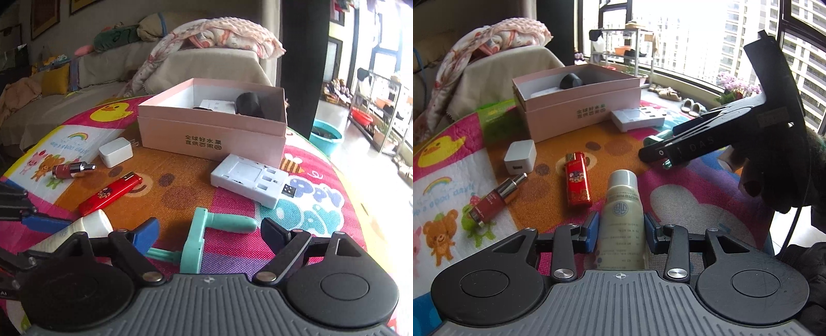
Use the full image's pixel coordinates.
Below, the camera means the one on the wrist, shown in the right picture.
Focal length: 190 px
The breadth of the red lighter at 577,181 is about 22 mm.
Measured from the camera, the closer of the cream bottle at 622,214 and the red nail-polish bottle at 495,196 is the cream bottle.
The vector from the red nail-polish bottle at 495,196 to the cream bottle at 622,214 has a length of 126 mm.
